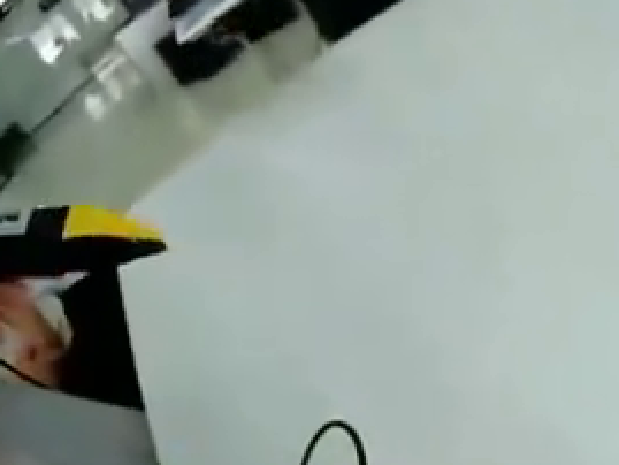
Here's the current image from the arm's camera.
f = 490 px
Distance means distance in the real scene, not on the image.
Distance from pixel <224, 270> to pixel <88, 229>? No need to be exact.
15 cm
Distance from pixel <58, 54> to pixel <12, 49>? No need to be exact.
56 cm
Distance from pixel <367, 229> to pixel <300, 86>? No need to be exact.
27 cm
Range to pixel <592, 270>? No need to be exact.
19 cm
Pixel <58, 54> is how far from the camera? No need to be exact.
451 cm
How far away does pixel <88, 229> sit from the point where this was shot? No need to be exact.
20 cm
